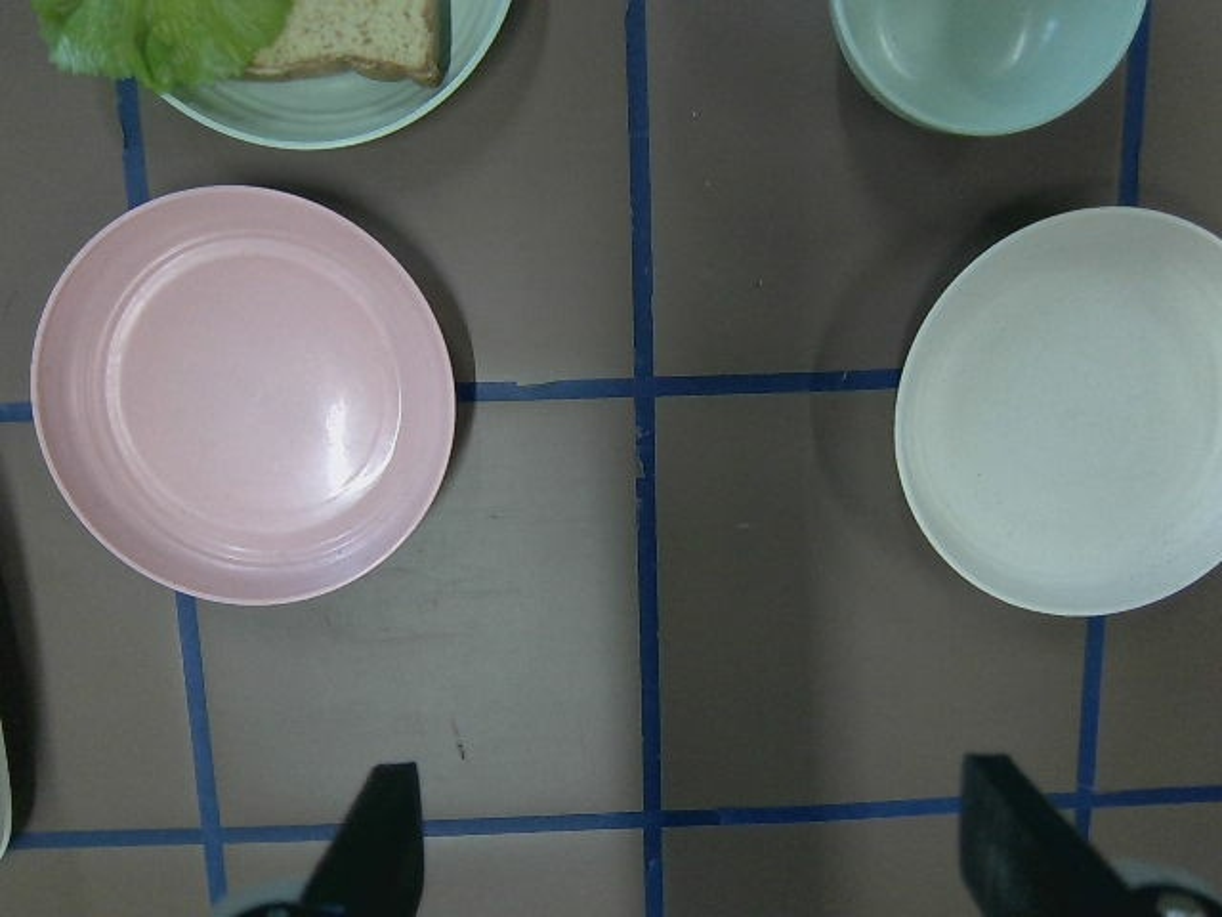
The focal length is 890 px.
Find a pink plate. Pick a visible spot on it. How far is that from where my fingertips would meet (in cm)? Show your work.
Where the fingertips would meet: at (684, 779), depth ≈ 16.0 cm
Pink plate: at (243, 381), depth ≈ 44.1 cm
Ahead = object depth − fingertip depth = 44.1 − 16.0 = 28.1 cm
Right of the fingertips ≈ -19.8 cm
Down from the fingertips ≈ -9.8 cm
Distance = √(ahead² + right² + down²) = √(28.1² + (-19.8)² + (-9.8)²) = 35.7 cm
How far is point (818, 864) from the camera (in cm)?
49.8
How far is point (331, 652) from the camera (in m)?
0.471
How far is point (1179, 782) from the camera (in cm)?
49.5
